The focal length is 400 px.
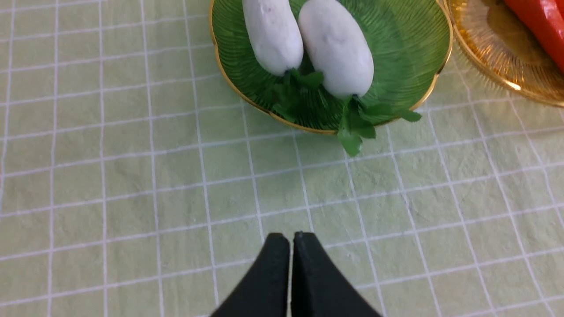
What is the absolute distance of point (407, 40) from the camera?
0.440 metres

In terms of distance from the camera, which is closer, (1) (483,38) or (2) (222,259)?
(2) (222,259)

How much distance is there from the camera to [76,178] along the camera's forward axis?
0.383m

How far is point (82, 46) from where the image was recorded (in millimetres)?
434

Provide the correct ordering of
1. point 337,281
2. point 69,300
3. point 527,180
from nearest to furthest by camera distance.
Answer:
point 337,281, point 69,300, point 527,180

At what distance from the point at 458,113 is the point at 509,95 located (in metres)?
0.064

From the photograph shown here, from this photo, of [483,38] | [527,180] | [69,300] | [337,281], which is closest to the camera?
[337,281]

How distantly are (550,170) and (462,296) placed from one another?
0.160 meters

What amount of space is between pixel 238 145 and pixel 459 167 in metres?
0.222

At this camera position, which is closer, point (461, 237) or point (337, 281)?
point (337, 281)

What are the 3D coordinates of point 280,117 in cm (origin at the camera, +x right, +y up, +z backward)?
(-0.3, 4.3, -37.1)

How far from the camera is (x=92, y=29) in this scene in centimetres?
44.1

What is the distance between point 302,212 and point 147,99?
20.0 cm

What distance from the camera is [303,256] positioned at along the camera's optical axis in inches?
3.88

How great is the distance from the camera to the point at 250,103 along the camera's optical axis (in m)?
0.376

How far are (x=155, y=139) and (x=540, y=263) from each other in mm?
384

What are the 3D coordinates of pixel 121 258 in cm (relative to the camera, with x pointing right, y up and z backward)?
(-14.5, -8.6, -35.9)

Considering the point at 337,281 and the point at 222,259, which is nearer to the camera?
the point at 337,281

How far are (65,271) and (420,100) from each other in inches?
14.08

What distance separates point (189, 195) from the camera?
38.0 cm

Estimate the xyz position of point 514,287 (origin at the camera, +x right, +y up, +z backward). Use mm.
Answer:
(208, -112, -360)

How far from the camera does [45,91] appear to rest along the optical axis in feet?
1.359

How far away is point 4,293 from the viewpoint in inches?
13.61
